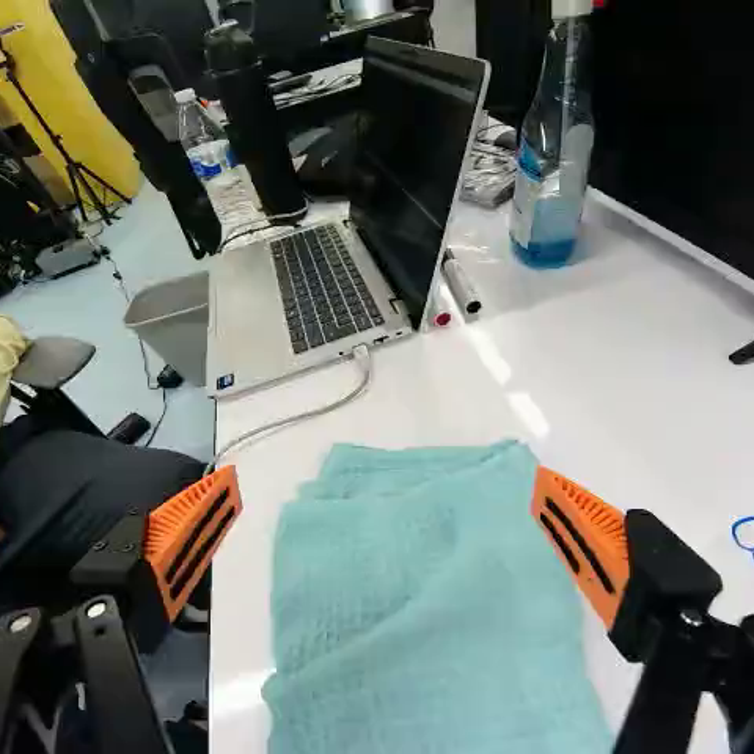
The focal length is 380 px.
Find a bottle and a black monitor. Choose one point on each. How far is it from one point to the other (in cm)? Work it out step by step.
Bottle: at (558, 129), depth ≈ 35.6 cm
Black monitor: at (732, 102), depth ≈ 27.3 cm
Difference across the image ≈ 10.2 cm
Depth difference = 35.6 − 27.3 = 8.3 cm
Straight-line distance = √(difference across the image² + depth difference²) = √(10.2² + 8.3²) = 13.2 cm
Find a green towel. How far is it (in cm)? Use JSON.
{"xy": [424, 605], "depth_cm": 20.7}
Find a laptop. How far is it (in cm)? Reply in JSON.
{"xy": [330, 286], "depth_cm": 46.5}
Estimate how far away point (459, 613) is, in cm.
20.3
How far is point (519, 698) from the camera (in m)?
0.183
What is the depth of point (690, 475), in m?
0.257
